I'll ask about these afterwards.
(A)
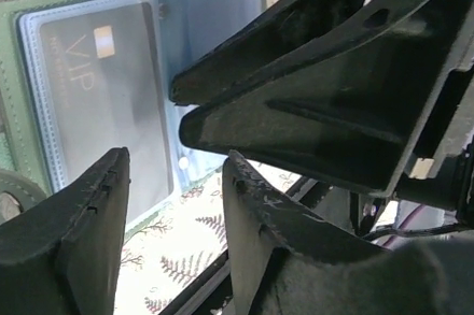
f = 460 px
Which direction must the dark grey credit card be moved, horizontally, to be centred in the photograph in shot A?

right

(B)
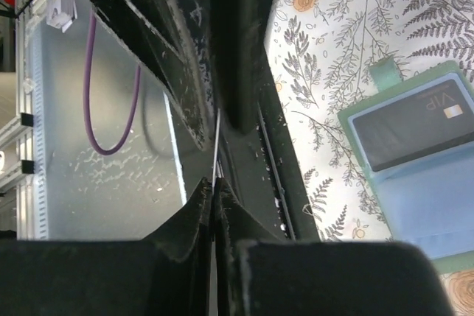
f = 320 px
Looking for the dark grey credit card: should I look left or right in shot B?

right

